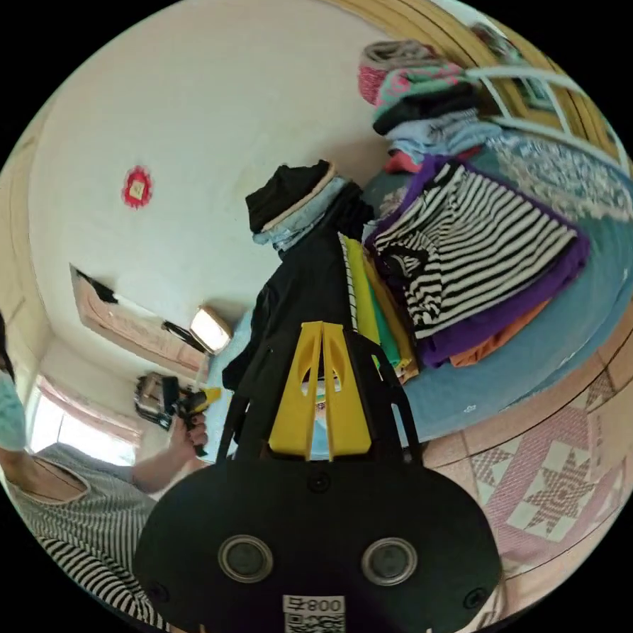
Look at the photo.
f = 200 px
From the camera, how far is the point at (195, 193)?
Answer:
0.934 metres
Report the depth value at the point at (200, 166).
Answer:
0.830 metres
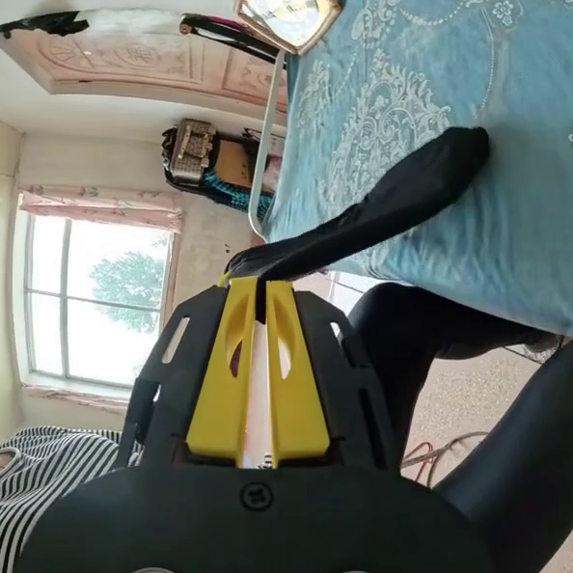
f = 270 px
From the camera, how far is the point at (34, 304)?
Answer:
2.962 metres
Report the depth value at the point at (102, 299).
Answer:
3.230 metres
